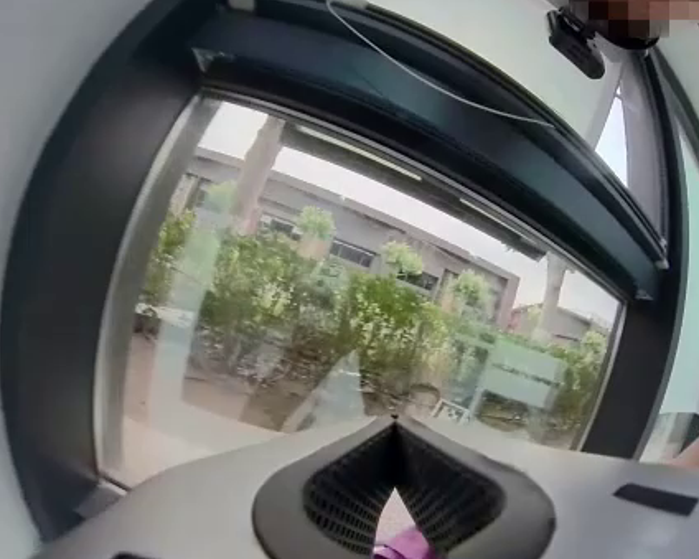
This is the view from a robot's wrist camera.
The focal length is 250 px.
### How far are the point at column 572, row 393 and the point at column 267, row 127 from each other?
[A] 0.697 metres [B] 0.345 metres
[A] 0.697 metres

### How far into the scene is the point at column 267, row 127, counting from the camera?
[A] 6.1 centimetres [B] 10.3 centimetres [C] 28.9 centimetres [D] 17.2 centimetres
[C] 28.9 centimetres

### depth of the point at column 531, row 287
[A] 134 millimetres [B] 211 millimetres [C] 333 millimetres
[C] 333 millimetres

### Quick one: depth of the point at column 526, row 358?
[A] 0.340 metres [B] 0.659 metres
[A] 0.340 metres

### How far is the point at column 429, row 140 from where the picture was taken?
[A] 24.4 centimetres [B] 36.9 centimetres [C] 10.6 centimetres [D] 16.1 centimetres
[A] 24.4 centimetres

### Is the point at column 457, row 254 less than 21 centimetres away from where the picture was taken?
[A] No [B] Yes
[A] No

